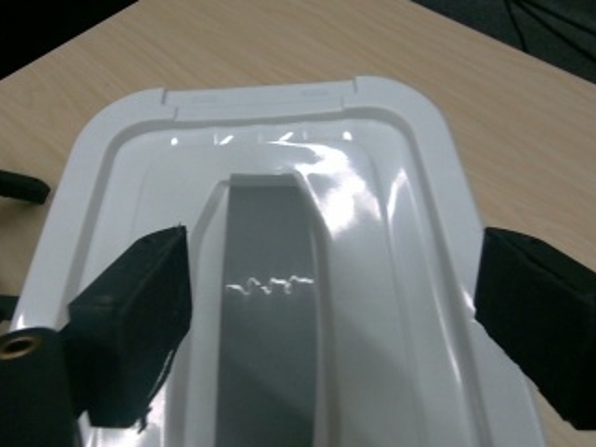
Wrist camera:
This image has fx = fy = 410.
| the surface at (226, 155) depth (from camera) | 26.5 cm. |
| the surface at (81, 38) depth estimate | 42.7 cm. |
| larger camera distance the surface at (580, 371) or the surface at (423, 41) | The surface at (423, 41). |
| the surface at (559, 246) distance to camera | 29.1 cm. |
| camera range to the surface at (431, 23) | 42.0 cm. |
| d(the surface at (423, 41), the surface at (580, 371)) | 40.5 cm. |
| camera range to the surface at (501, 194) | 31.4 cm. |
